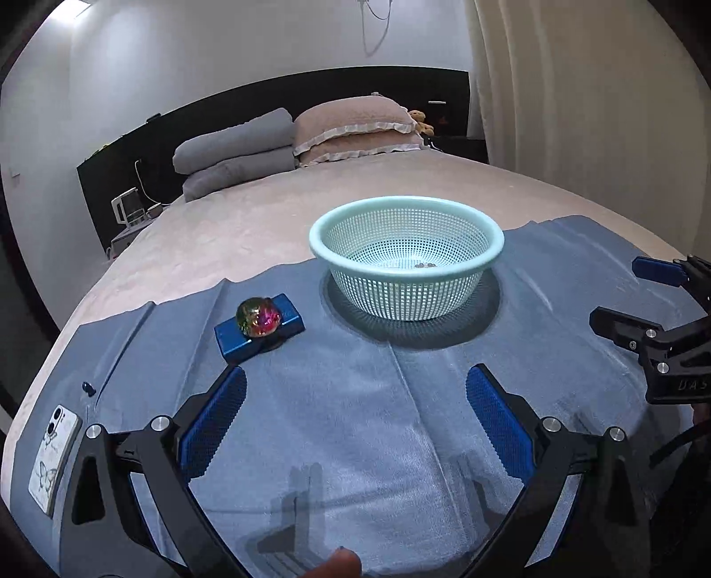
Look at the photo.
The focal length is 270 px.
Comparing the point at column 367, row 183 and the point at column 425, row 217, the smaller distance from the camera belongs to the point at column 425, row 217.
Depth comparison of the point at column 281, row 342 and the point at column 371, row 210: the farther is the point at column 371, row 210.
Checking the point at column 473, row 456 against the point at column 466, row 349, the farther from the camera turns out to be the point at column 466, row 349.
